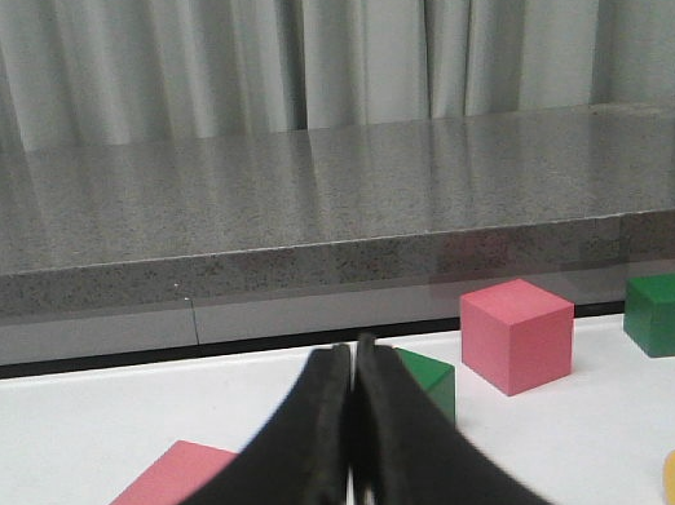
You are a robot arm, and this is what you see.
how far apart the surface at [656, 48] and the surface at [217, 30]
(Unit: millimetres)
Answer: 790 millimetres or so.
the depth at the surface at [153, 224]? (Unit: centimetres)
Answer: Somewhere near 63.3 centimetres.
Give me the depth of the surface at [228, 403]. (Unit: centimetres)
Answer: Depth: 49.4 centimetres.
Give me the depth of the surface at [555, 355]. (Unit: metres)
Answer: Depth: 0.473 metres.
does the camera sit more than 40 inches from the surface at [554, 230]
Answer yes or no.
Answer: No.
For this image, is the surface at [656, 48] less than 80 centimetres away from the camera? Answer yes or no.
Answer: No.
